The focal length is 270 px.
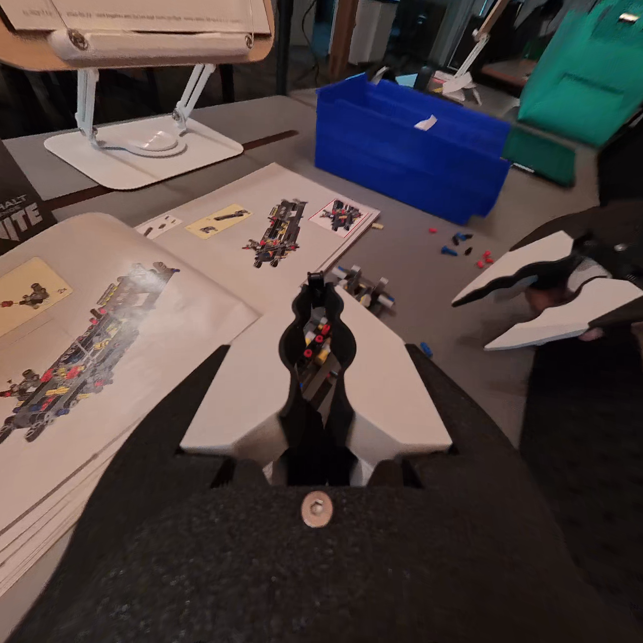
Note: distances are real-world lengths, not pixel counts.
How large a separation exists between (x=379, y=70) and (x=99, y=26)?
1.994 ft

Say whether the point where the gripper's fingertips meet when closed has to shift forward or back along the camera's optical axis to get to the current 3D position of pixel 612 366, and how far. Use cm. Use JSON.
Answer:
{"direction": "forward", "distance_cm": 11.3}

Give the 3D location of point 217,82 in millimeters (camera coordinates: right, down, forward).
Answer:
(-996, -2289, 2584)

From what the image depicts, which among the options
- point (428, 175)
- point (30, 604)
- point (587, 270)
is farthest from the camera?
point (428, 175)

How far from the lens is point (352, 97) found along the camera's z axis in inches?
18.93

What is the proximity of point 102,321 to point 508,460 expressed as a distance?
26.3cm

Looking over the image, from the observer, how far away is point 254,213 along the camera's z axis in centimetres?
34.5

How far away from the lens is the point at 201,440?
0.214 ft

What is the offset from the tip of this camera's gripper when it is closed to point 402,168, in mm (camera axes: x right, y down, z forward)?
(120, -211, 246)

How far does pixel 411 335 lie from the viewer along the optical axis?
10.70 inches

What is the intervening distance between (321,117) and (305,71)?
433.1 cm

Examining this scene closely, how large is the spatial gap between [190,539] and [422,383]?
0.217 ft

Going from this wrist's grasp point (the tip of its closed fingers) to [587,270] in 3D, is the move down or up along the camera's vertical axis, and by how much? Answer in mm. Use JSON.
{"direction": "up", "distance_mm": 28}

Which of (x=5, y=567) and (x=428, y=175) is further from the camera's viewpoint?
(x=428, y=175)

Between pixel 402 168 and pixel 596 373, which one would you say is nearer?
pixel 596 373

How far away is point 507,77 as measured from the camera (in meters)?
1.917

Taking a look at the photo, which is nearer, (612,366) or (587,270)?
(587,270)

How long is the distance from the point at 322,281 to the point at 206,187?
0.321 m

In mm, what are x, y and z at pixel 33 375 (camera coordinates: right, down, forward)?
(-197, 37, 185)

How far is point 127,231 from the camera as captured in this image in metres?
0.249

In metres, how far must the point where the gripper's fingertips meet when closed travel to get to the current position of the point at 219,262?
0.170

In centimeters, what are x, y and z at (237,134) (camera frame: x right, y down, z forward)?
(-15.1, -33.7, 48.5)

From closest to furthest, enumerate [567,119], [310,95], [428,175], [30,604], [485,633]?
[485,633] → [30,604] → [428,175] → [310,95] → [567,119]

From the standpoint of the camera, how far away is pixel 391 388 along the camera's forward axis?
0.080m

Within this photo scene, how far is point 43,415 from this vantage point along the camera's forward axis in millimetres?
173

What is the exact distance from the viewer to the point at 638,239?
19.4cm

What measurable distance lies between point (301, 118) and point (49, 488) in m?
0.699
